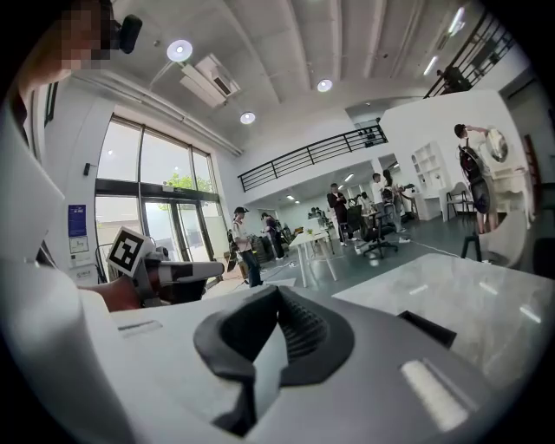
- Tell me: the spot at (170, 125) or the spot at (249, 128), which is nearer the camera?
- The spot at (170, 125) is in front.
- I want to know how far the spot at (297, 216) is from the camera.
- 783 cm, roughly.
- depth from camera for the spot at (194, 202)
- 337 cm or so.
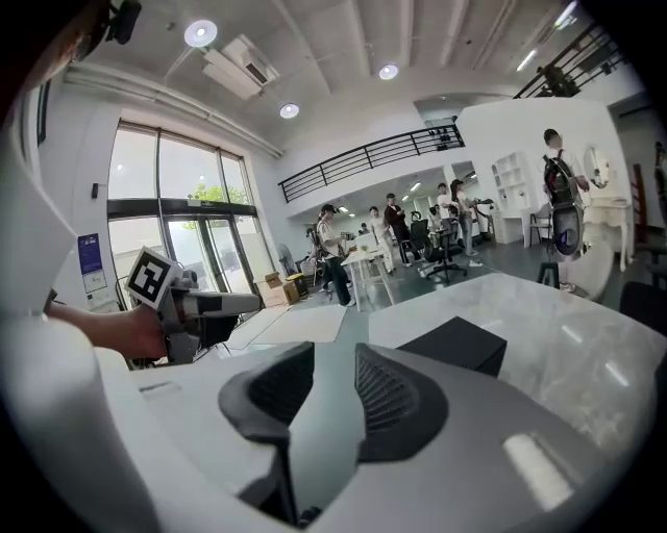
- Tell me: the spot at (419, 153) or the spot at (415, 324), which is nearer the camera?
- The spot at (415, 324) is in front.
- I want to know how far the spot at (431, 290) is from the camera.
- 205 cm, roughly.
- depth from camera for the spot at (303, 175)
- 490 cm or so.
